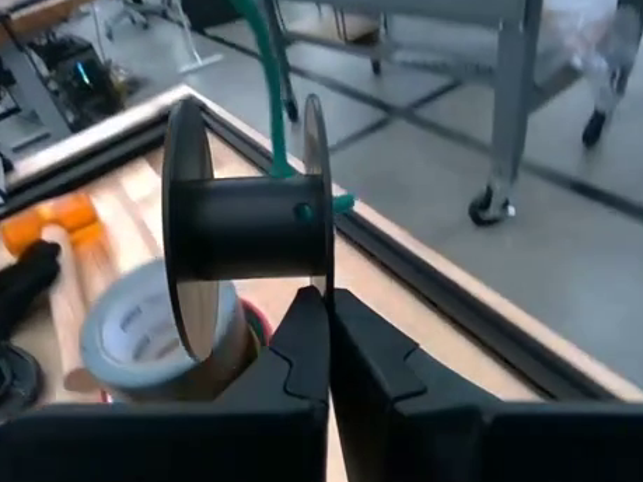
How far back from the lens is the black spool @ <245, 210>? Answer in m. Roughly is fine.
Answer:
0.11 m.
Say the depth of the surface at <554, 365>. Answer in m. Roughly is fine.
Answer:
0.28 m.
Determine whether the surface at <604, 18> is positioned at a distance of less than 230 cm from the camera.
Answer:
Yes.
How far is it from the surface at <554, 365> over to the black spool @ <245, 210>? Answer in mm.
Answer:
242 mm.
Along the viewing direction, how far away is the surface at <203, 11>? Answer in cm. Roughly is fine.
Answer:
388 cm.
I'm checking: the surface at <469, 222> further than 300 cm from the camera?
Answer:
No.
